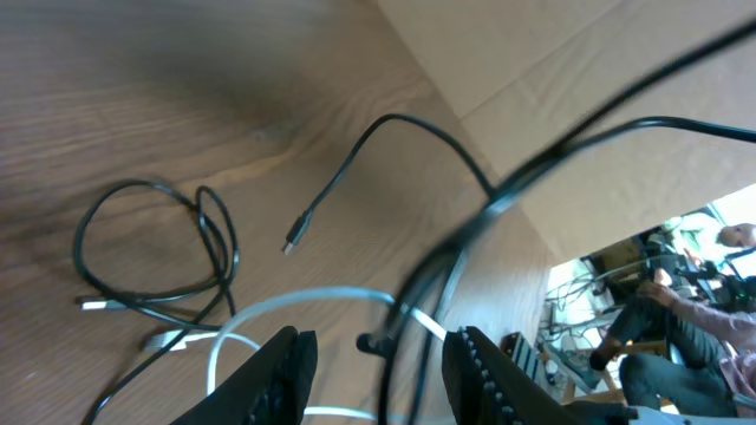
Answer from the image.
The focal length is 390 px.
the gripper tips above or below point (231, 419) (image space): Above.
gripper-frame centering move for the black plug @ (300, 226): Left by 87 millimetres and down by 123 millimetres.
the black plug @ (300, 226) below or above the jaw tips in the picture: Above.
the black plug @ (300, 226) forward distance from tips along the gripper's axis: 296 millimetres.
